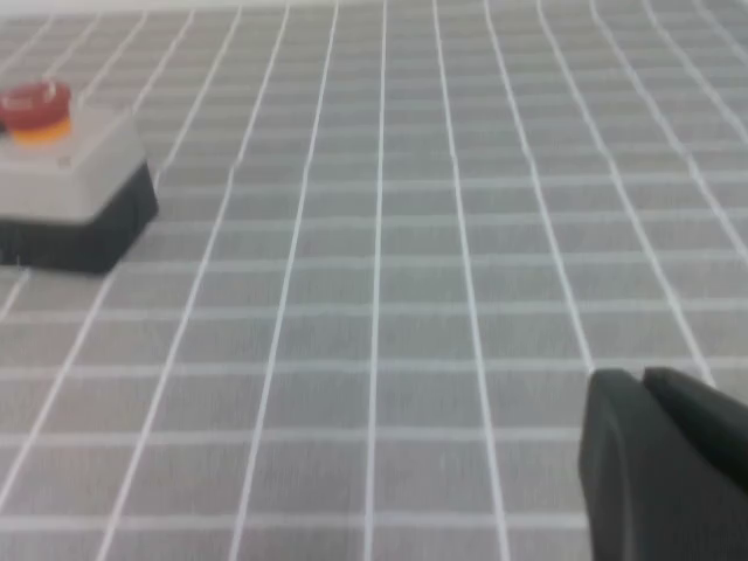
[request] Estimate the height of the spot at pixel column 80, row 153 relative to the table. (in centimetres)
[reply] 7 cm.
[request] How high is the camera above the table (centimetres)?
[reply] 23 cm.
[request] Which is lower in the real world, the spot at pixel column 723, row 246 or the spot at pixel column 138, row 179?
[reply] The spot at pixel column 723, row 246.
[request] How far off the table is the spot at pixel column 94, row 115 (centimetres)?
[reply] 7 cm.
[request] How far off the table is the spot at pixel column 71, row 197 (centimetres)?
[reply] 5 cm.
